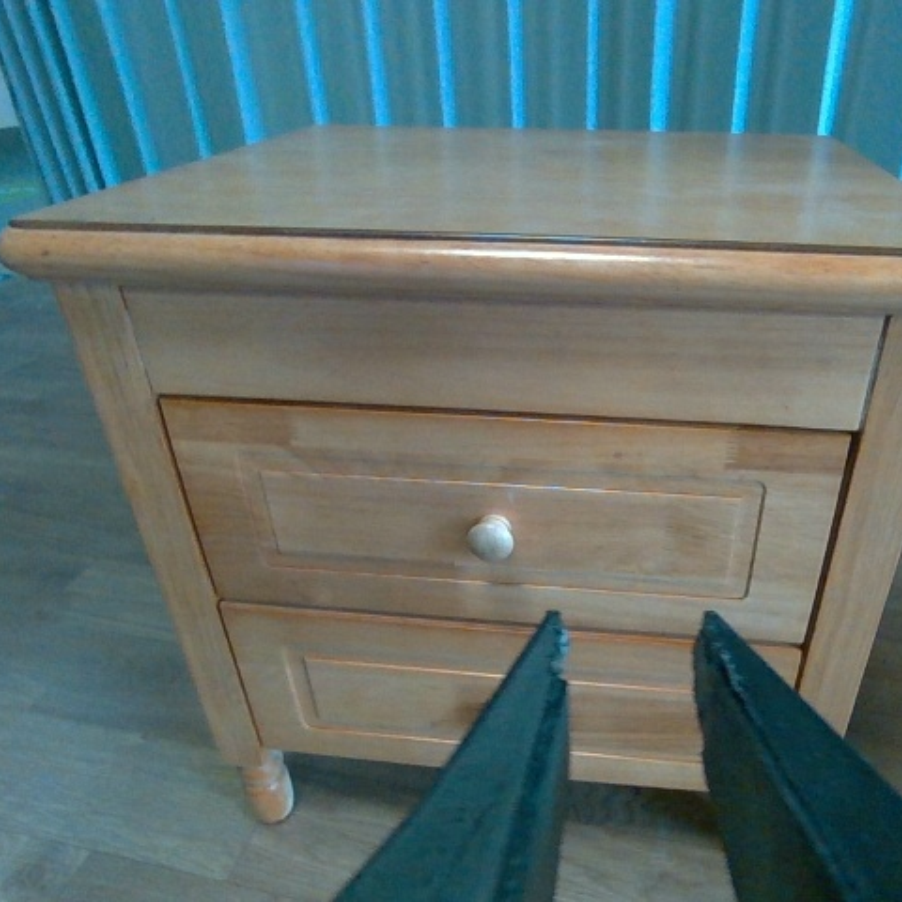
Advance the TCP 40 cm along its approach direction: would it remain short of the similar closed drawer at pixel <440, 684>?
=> no
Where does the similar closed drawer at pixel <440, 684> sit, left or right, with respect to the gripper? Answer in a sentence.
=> The similar closed drawer at pixel <440, 684> is positioned to the gripper's left.
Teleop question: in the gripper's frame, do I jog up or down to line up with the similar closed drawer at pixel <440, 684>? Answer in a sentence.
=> To aim directly at the similar closed drawer at pixel <440, 684>, the end effector must shift, in its own frame, down.
